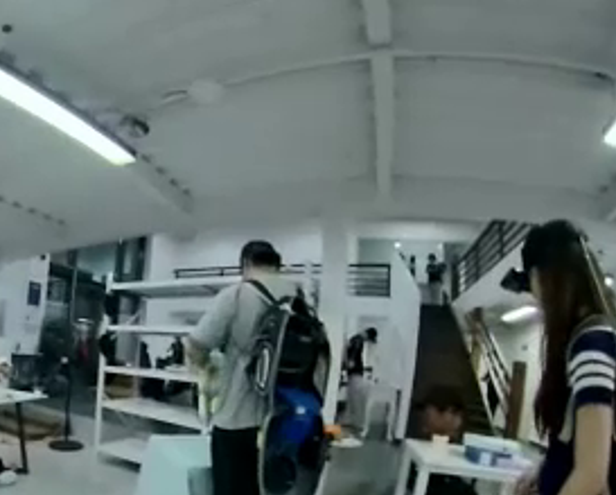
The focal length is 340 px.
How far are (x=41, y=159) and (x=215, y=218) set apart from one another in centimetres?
181.1

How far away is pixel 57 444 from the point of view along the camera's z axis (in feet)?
8.601

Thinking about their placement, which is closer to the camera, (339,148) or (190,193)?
(339,148)

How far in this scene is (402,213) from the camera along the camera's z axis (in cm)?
332.3

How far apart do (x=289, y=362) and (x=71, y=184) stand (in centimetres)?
312.4

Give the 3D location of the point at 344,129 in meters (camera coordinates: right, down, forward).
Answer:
(0.288, -0.871, 2.803)

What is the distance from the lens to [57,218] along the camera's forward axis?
3720 millimetres

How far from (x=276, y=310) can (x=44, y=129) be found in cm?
240.8

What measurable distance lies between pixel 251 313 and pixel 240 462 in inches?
24.34

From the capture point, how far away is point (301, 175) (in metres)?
3.421

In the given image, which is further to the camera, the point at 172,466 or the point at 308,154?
the point at 308,154

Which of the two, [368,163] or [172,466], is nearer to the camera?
[172,466]

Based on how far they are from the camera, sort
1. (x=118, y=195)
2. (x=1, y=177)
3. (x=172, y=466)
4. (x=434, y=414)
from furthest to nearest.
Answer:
(x=118, y=195)
(x=1, y=177)
(x=434, y=414)
(x=172, y=466)

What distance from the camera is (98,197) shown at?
135.17 inches

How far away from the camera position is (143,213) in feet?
12.479

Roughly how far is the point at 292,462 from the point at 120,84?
241.2 cm

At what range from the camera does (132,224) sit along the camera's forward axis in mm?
3812

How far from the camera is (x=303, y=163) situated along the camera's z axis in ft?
10.657

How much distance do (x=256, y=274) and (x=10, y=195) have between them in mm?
3363

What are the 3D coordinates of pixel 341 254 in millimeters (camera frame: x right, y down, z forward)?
(299, 57, 3286)

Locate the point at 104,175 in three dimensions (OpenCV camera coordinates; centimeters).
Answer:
(-184.7, -82.8, 304.4)

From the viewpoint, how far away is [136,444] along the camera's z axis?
2.810 meters

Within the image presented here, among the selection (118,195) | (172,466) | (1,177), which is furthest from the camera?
(118,195)
